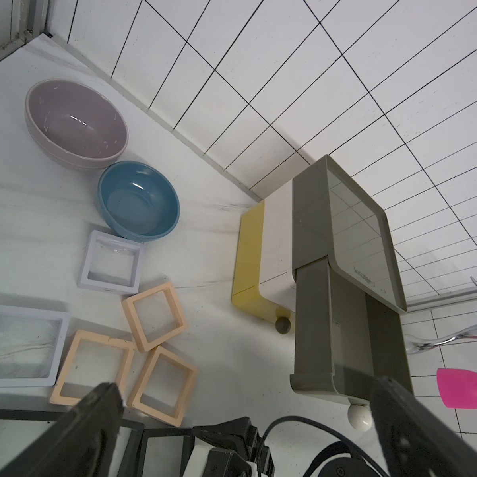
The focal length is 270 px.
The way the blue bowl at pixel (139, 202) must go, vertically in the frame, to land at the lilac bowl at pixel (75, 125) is up.
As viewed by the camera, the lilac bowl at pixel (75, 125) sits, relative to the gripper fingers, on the left.
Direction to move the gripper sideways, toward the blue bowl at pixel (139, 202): left.
